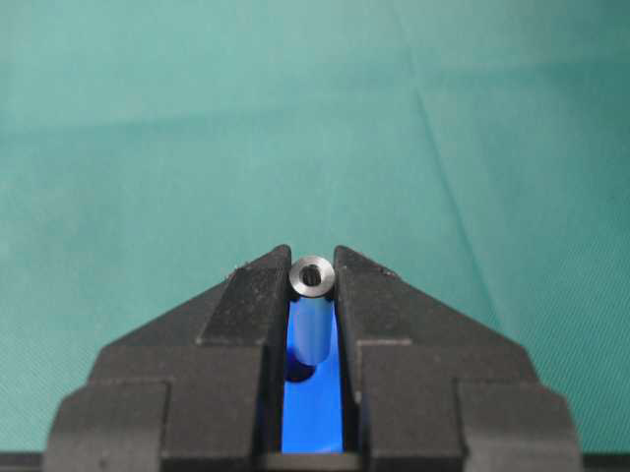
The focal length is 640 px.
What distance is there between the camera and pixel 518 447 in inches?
3.05

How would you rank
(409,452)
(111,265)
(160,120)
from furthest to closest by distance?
1. (160,120)
2. (111,265)
3. (409,452)

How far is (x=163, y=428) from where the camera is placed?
0.078m

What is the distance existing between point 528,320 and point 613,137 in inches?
4.53

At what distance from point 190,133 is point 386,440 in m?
0.264

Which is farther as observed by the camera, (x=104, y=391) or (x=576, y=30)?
(x=576, y=30)

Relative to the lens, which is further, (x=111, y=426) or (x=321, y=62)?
(x=321, y=62)

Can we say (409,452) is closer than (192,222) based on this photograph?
Yes

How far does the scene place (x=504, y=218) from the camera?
0.948ft

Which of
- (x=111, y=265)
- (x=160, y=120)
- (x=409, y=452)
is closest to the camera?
(x=409, y=452)

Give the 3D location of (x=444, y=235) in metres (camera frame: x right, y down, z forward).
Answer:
(0.059, -0.004, 0.285)

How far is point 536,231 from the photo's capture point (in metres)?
0.285

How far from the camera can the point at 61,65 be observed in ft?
1.143

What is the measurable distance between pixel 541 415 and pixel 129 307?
217mm

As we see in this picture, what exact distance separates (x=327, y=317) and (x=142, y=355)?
6.5 centimetres

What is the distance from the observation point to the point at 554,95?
1.079 feet

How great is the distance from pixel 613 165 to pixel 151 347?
274mm

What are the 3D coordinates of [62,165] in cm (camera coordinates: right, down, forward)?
(-12.1, -3.9, 31.1)

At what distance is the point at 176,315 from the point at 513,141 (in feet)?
0.812

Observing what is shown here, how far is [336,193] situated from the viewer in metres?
0.299

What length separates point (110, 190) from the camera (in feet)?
0.993

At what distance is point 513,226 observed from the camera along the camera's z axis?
287mm

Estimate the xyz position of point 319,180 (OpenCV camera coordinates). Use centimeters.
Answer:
(0.4, -3.1, 30.3)
